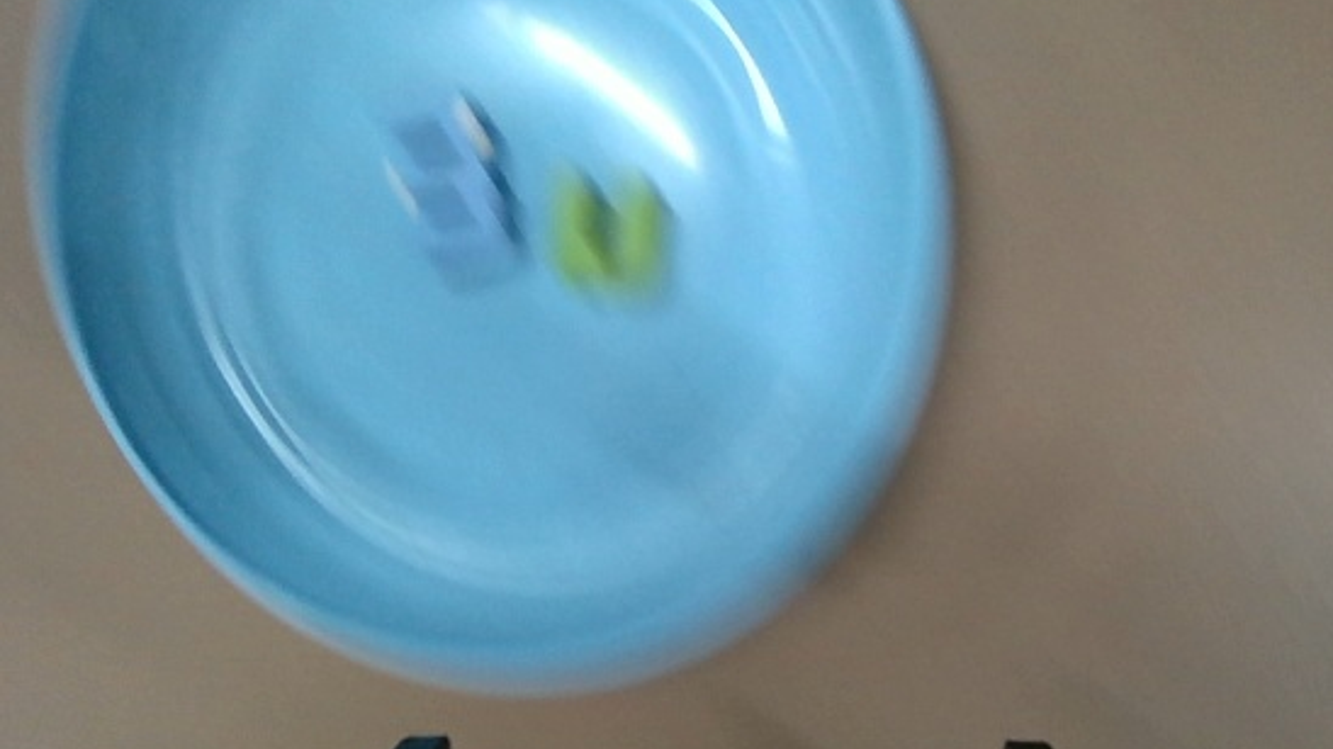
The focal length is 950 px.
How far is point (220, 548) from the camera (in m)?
0.22
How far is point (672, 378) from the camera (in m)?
0.21
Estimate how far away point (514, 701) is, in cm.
24.3
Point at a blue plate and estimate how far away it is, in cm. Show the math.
Location: (490, 186)
Edge pixels: (47, 268), (947, 268)
Apparent span = 947 - 47 = 900 px
Real span ~ 20.0 cm
Depth = focal length * real span / apparent span = 950 * 20.0 / 900 = 21.1 cm
